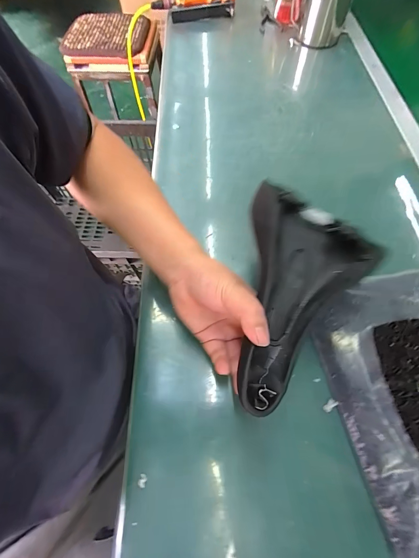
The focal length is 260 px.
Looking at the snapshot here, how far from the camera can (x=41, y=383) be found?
0.755ft

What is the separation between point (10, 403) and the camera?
198mm

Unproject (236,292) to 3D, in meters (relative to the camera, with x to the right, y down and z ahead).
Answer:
(0.025, 0.013, 0.246)

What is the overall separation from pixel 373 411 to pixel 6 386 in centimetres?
34.4

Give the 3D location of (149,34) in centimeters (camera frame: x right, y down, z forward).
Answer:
(-26.2, -106.8, 114.9)

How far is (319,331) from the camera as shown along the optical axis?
337 millimetres

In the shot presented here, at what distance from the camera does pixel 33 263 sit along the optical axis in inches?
7.26

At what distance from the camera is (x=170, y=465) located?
0.963ft

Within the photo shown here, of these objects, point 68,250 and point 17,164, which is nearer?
point 17,164

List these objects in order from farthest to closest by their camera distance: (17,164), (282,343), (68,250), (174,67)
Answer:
(174,67)
(282,343)
(68,250)
(17,164)

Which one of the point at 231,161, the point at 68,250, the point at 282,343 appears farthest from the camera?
the point at 231,161

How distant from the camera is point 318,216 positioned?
0.333 metres

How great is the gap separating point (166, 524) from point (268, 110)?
717 millimetres

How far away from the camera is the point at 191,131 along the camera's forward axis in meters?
0.558

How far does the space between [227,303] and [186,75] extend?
671 millimetres

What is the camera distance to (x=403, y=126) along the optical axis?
0.505 m

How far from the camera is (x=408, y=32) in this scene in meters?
0.970

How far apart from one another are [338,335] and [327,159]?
0.365 metres

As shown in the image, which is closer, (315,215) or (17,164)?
(17,164)

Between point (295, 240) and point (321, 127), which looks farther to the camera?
point (321, 127)

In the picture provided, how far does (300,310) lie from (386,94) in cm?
57.3

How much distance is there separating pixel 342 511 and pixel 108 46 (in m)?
1.674

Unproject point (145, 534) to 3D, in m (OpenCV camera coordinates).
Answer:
(-0.065, 0.260, 0.268)
